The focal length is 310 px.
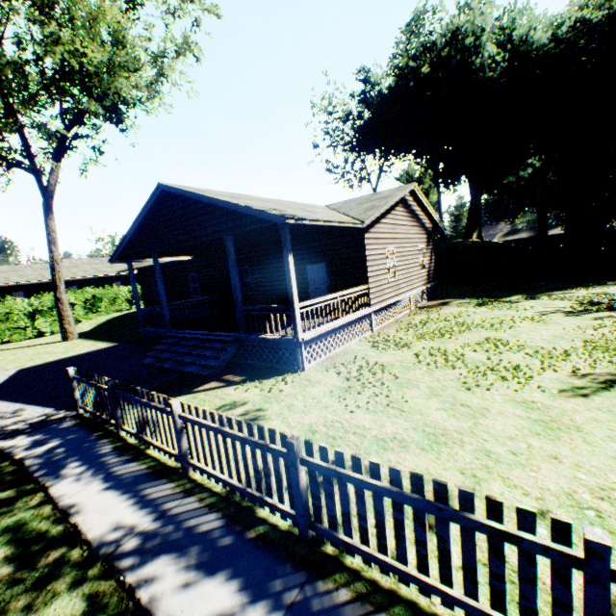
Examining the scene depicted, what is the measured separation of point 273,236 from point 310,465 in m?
10.1

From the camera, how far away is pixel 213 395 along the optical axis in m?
8.44

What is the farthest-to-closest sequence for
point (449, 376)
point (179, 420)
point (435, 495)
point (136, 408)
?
point (449, 376) > point (136, 408) > point (179, 420) > point (435, 495)

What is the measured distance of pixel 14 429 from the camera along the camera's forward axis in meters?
7.60

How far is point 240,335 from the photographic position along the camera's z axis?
35.1ft

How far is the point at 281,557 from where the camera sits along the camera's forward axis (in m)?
3.35

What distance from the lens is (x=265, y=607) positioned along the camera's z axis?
287cm

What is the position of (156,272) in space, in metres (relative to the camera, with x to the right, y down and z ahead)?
(-6.63, -1.54, 13.47)

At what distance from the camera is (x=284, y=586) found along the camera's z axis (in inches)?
120

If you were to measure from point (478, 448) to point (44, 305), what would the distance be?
102 ft

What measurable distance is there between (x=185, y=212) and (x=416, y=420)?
34.0ft

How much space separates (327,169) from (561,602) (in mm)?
45472

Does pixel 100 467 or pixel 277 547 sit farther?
pixel 100 467

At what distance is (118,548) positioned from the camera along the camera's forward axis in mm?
3725

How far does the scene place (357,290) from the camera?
1234cm

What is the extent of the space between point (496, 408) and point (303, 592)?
16.0 ft

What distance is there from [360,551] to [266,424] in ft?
11.8

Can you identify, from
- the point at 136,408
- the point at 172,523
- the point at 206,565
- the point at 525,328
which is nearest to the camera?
the point at 206,565

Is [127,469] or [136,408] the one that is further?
[136,408]

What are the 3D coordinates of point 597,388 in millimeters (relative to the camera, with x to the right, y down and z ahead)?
(5950, 1653, 6336)

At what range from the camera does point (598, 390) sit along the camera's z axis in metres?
6.25

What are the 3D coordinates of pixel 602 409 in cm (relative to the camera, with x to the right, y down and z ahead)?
(531, 184, 557)

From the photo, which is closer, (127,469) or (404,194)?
(127,469)
